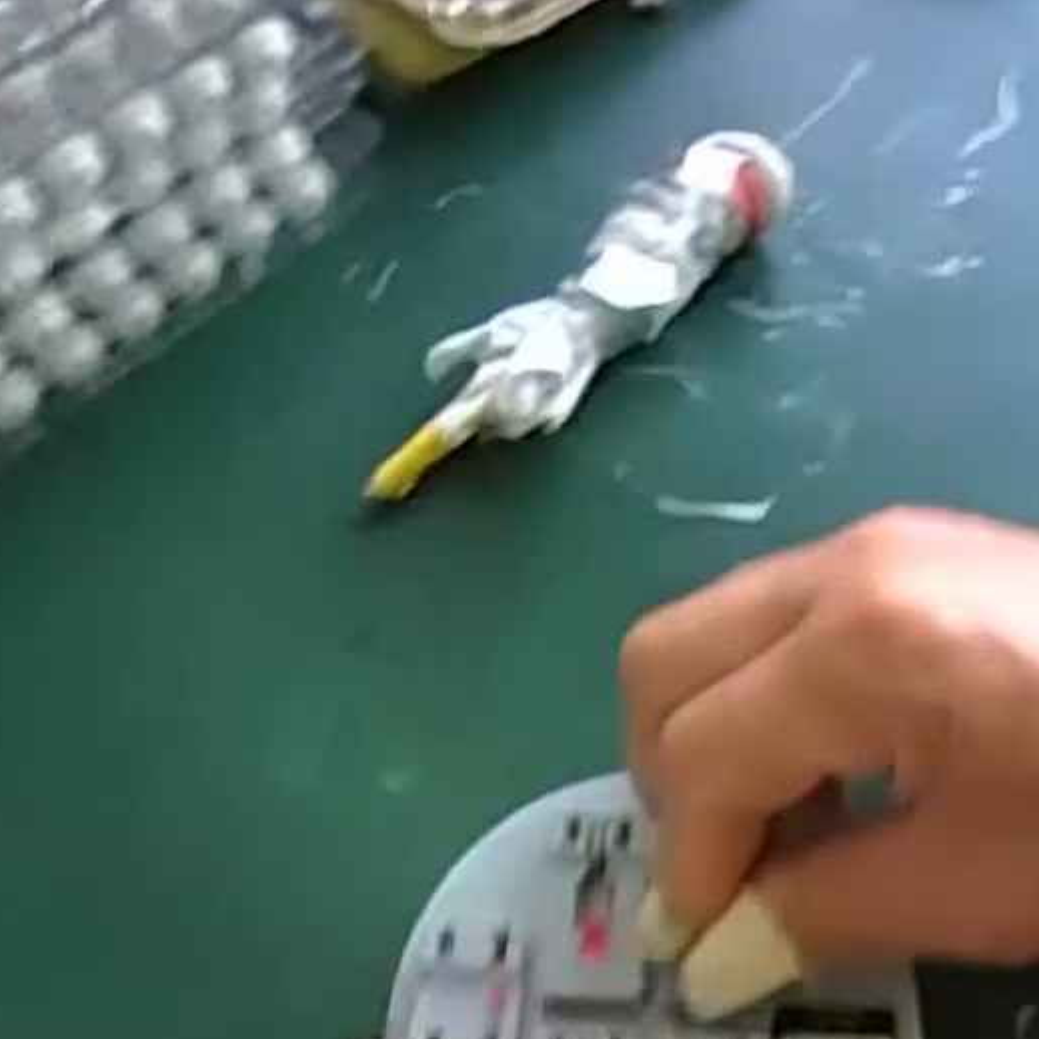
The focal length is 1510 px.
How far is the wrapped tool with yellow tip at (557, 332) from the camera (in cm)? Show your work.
Edge pixels: (362, 494), (786, 159)
Physical span ~ 15.2 cm
Span in the image = sqrt((786 - 362)**2 + (494 - 159)**2) = 540 px
Distance = focal length * physical span / span in the image = 1510 * 15.2 / 540 = 42.5 cm
